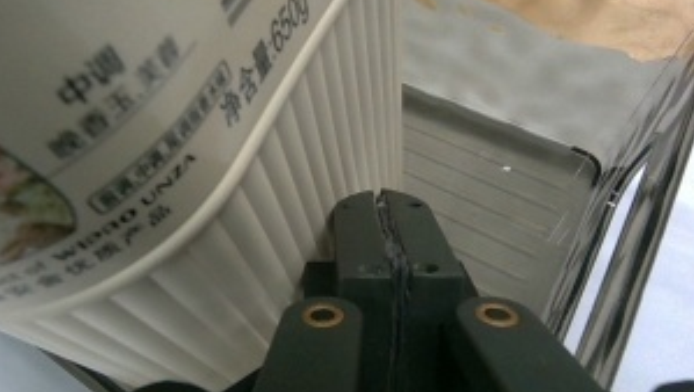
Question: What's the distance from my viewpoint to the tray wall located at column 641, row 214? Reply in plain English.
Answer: The tray wall located at column 641, row 214 sits about 10.6 cm away.

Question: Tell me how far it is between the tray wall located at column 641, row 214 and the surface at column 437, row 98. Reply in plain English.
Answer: They're about 11.6 cm apart.

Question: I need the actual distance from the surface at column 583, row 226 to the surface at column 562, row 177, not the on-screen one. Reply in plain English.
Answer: The distance is about 2.3 cm.

